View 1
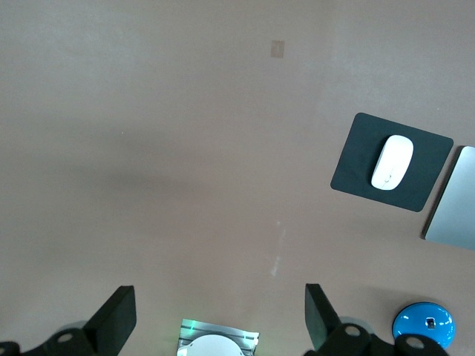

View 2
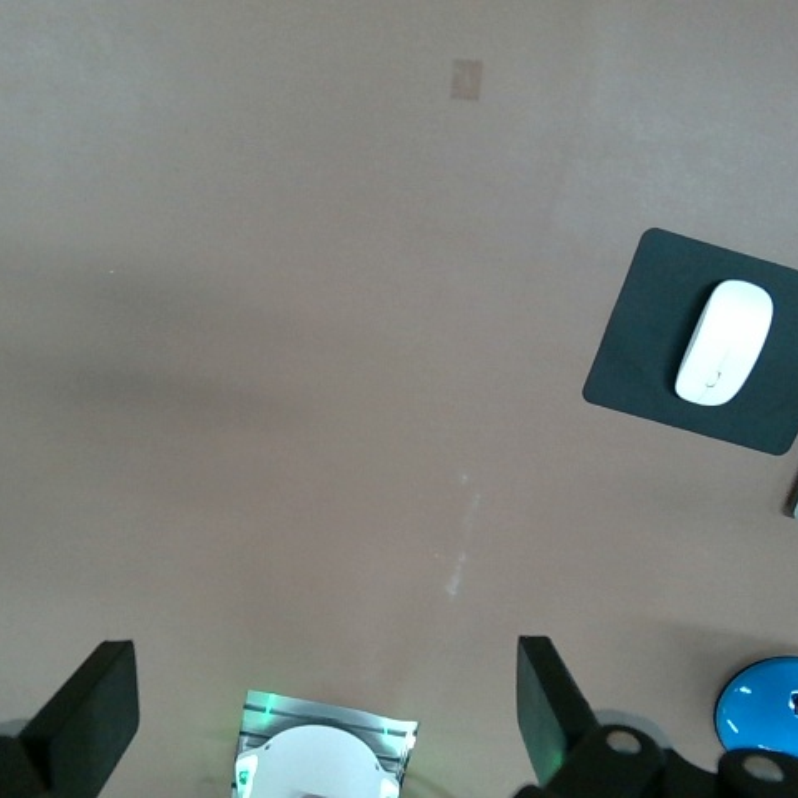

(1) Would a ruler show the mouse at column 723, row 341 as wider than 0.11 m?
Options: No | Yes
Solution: No
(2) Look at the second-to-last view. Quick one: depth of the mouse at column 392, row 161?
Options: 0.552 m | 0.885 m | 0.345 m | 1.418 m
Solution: 0.552 m
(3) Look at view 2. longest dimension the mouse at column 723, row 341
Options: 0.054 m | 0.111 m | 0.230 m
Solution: 0.111 m
